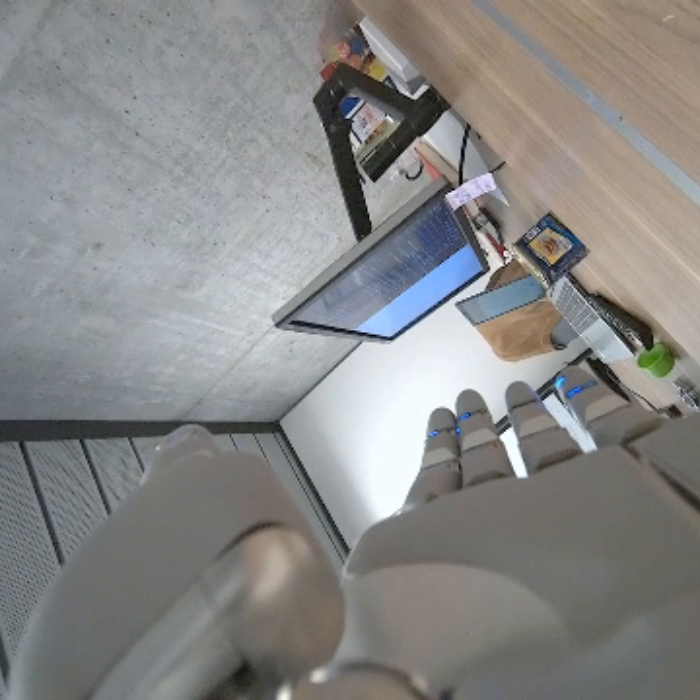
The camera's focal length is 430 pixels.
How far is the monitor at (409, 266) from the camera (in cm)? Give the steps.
True size ~ 36.5 cm
Edges: (325, 334), (468, 219)
Size in pixels = sqrt((468 - 325)**2 + (334 - 219)**2) = 184 px
Distance from the camera = focal length * true size / size in pixels = 430 * 36.5 / 184 = 85.3 cm
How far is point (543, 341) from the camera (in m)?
1.803
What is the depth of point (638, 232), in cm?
42.4
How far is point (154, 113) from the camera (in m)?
1.039
